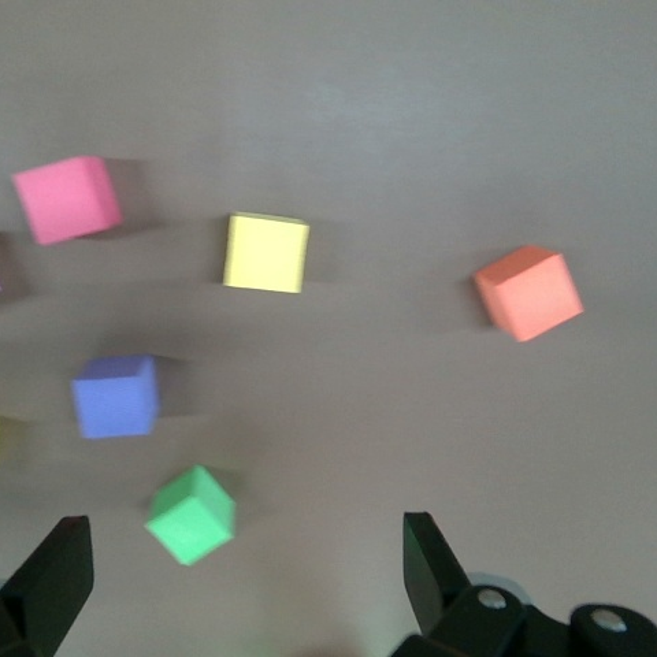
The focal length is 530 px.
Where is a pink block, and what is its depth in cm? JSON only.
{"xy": [67, 197], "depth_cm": 43.2}
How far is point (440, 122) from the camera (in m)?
0.484
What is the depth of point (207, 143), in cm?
48.0
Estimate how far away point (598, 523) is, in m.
0.625
